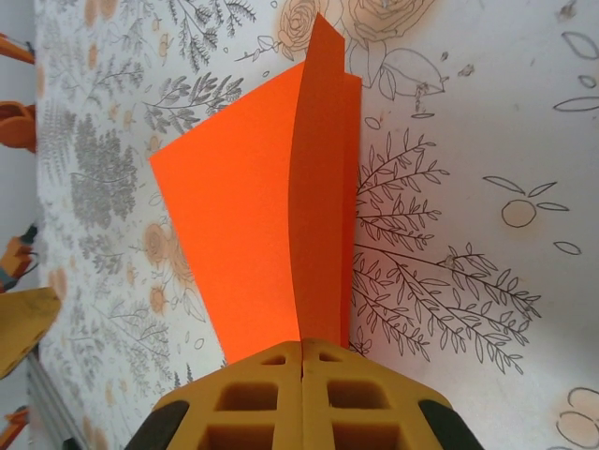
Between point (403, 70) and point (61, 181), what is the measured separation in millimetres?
403

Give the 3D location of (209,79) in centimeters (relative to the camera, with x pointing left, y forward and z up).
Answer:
(5.0, 20.2, 8.0)

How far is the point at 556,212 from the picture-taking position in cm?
9.8

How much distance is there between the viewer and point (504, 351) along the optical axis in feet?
0.354

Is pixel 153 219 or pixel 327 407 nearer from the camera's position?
pixel 327 407

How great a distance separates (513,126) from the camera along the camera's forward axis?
103mm

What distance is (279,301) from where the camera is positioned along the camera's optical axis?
0.119m

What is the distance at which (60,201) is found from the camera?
1.327ft

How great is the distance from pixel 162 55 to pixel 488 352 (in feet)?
0.793

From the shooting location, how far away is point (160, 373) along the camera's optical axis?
0.855 ft

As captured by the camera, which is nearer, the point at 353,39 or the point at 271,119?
the point at 271,119

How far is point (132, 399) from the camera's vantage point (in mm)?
297

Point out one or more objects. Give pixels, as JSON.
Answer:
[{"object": "bright orange paper plane", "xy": [244, 225]}]

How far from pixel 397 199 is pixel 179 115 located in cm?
15.6

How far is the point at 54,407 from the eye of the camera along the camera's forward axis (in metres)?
0.467

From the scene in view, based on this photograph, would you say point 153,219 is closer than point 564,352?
No

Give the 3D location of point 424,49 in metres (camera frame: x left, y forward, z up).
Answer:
(-0.040, 0.120, 0.057)
